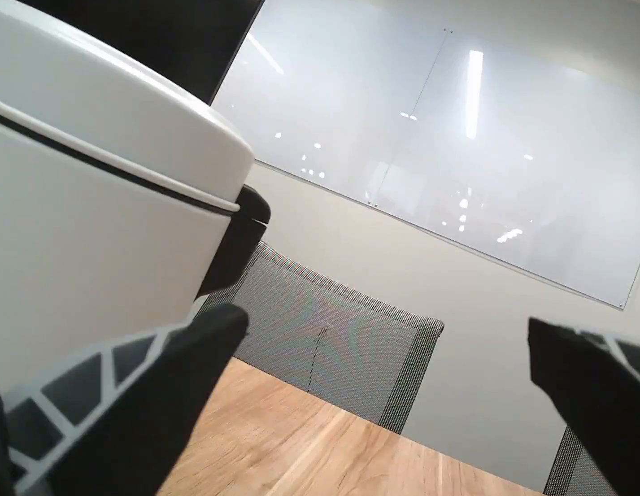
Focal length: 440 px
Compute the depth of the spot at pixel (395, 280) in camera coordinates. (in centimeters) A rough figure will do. The spot at pixel (395, 280) sits about 238 centimeters away.
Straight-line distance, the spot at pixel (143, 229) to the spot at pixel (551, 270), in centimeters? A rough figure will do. About 235 centimeters, straight-line.
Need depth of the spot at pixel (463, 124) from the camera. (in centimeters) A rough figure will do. About 235 centimeters from the camera.
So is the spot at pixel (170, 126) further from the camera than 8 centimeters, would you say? yes
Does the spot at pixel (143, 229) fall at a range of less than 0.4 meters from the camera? yes
